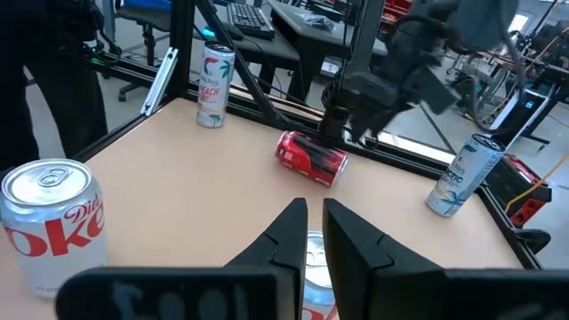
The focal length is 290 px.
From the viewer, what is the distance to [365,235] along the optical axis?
7.5 centimetres

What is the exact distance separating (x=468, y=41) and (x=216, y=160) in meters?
0.39

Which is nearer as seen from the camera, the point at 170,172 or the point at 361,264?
the point at 361,264

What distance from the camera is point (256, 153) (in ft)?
1.81

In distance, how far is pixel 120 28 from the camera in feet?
10.64

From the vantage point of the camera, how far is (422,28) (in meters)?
0.35

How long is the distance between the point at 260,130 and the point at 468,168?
403mm

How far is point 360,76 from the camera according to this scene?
359 mm

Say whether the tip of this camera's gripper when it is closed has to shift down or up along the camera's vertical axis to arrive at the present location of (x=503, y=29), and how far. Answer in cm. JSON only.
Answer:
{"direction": "up", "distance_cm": 15.8}

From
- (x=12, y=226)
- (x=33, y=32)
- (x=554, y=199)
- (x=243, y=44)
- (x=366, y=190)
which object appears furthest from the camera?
(x=554, y=199)

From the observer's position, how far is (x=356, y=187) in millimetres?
550

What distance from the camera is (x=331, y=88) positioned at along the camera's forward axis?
0.59 meters

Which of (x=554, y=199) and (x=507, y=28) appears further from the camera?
(x=554, y=199)

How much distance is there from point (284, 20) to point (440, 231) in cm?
94.1

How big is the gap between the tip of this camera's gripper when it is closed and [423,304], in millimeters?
68

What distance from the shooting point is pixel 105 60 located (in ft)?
2.19

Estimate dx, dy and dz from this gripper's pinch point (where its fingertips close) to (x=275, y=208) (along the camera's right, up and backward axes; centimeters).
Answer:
(-3.1, -5.2, -33.5)

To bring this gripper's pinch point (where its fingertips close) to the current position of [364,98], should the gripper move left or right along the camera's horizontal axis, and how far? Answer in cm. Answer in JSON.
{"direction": "right", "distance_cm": 8.5}

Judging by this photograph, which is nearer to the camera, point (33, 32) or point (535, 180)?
point (33, 32)

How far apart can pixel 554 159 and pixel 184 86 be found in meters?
4.55

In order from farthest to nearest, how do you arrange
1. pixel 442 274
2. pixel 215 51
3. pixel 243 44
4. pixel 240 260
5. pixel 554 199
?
1. pixel 554 199
2. pixel 243 44
3. pixel 215 51
4. pixel 240 260
5. pixel 442 274

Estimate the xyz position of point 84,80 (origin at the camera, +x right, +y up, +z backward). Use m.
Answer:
(-0.527, 0.211, -0.735)

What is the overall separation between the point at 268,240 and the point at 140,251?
314 mm

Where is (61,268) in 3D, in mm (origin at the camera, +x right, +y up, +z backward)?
(-191, -89, -240)

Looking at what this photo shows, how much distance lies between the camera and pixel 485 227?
1.824ft

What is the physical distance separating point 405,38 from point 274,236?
37.9 centimetres

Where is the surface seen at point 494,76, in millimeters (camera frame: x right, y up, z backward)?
(3200, 1330, -4434)
